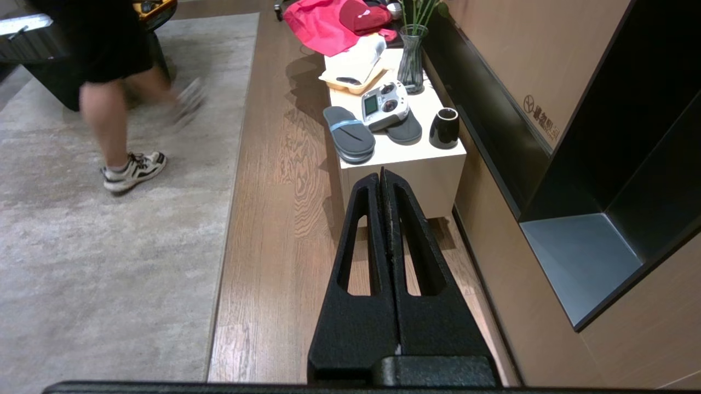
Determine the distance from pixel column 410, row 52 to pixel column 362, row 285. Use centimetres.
81

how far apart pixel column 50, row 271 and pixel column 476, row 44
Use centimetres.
168

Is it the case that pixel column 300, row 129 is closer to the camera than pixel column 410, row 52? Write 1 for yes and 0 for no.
0

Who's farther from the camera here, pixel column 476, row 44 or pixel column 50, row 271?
pixel column 50, row 271

